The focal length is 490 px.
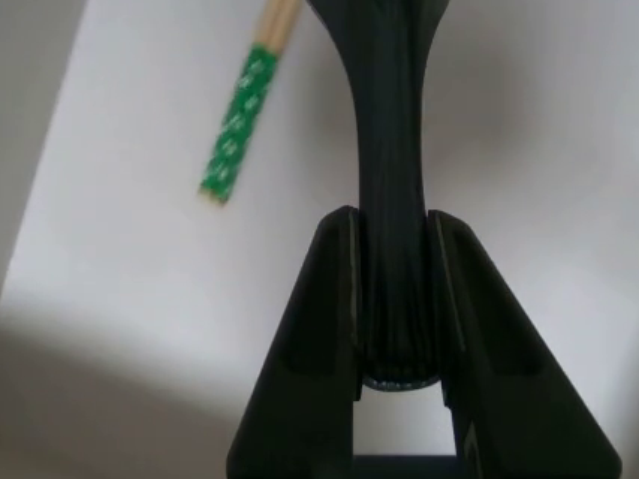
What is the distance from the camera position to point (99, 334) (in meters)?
0.26

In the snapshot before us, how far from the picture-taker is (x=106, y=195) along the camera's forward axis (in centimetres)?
23.7

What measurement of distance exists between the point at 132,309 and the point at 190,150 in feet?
0.29

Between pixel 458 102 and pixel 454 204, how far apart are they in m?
0.04

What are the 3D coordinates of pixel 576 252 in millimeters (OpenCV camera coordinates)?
(112, 6, 204)

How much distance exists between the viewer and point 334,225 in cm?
11.8

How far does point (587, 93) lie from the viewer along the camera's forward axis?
0.643ft

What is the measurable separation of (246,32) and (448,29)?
85 mm

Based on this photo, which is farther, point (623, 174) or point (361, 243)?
point (623, 174)

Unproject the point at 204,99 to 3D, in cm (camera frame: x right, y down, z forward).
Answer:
(-5.0, -6.1, 21.7)

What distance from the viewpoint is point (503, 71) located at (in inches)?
7.84

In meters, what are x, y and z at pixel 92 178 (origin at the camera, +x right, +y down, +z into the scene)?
(-0.106, -0.028, 0.237)

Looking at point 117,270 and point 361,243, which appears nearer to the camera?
point 361,243

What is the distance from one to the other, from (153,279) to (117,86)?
0.09m

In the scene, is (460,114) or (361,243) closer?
(361,243)

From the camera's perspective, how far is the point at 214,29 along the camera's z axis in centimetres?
21.1

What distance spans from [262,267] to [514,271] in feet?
0.37

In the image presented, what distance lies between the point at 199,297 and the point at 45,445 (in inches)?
4.69

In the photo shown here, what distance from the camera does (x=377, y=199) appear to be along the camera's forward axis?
0.11 m

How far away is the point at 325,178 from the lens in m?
0.21

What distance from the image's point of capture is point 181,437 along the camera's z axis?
25.6cm
